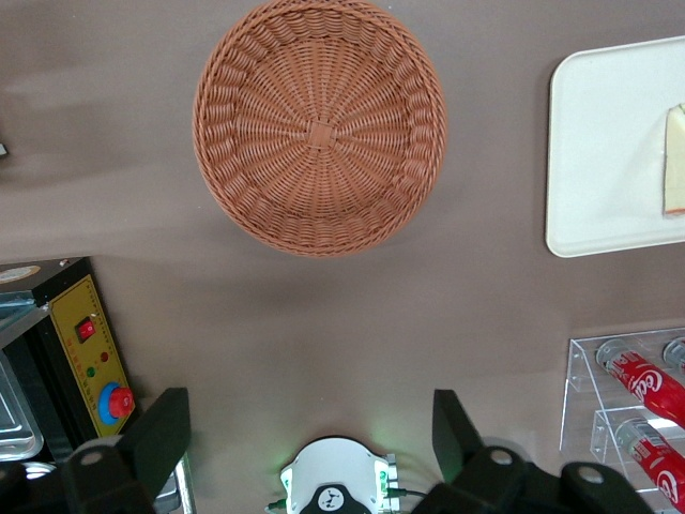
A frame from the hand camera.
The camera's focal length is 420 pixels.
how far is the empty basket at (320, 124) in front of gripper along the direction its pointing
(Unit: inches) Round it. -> 15
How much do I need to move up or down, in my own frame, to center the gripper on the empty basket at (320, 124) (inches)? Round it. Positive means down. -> -6
